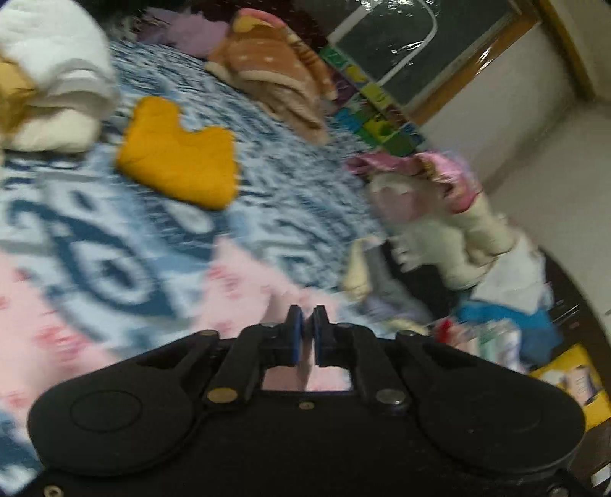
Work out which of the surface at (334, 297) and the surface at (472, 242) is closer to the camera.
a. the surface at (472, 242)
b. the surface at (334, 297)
b
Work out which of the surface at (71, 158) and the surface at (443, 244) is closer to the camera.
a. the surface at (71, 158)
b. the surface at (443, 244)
a
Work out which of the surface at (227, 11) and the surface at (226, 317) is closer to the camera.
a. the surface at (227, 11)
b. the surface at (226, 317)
b
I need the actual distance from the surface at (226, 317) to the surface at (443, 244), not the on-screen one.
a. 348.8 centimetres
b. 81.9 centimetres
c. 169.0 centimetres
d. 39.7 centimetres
b
